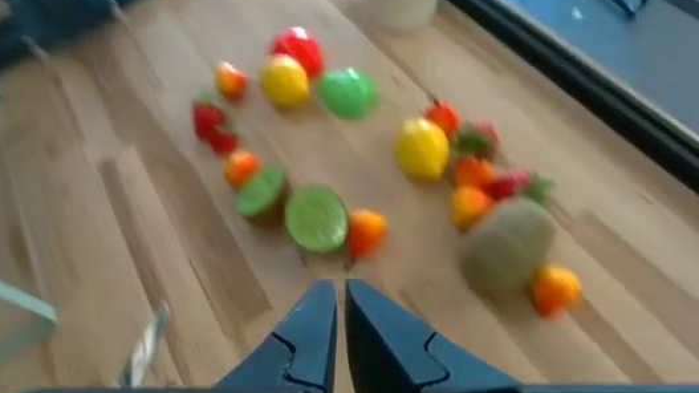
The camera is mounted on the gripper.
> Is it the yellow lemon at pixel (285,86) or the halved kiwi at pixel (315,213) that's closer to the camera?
The halved kiwi, it seems.
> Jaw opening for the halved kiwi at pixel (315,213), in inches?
1.9 in, roughly.
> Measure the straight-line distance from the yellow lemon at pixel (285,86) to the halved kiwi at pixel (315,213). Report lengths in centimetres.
Looks like 14.1 cm.
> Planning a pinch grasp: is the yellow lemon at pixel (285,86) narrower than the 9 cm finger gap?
yep
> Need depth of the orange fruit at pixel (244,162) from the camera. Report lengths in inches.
I'd say 14.8 in.
